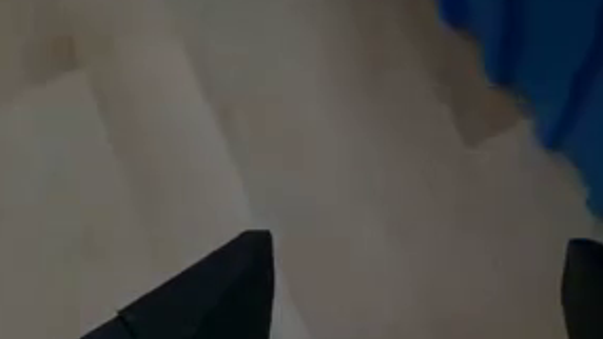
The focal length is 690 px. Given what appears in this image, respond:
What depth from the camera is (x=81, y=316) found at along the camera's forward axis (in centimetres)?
27.2

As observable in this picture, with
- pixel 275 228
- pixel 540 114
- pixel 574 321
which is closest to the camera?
pixel 574 321

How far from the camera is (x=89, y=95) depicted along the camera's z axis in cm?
29.7

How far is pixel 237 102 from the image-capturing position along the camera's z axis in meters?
0.284

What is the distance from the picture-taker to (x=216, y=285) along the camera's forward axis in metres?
0.086

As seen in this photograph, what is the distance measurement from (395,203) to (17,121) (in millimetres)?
165

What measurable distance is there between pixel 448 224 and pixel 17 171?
0.584 ft

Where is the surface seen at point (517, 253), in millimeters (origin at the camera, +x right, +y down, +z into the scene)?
(80, 31, 247)

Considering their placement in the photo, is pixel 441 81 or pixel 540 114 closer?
pixel 540 114

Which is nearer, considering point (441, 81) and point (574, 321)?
point (574, 321)

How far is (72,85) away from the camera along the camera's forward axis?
300 mm

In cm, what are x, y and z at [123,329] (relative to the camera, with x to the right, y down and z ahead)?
(-1.9, 1.7, 7.5)

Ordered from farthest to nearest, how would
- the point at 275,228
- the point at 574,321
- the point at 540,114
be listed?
the point at 275,228 → the point at 540,114 → the point at 574,321

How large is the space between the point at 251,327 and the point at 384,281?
167 mm

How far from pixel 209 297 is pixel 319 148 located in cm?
19.3

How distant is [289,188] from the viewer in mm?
270

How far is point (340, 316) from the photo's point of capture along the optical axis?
0.254 meters

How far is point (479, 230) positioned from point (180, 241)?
0.116m

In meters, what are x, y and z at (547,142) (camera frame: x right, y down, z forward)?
(0.091, -0.010, 0.245)

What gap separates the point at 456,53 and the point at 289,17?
0.236ft

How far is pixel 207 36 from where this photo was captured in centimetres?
29.4

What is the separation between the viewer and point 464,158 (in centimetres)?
26.0

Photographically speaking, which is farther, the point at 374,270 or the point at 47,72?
the point at 47,72
